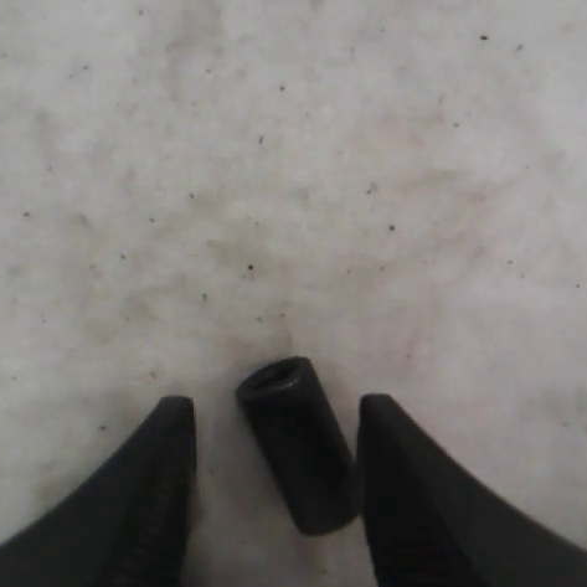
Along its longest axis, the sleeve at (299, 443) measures 4cm.
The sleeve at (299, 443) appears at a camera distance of 13cm.
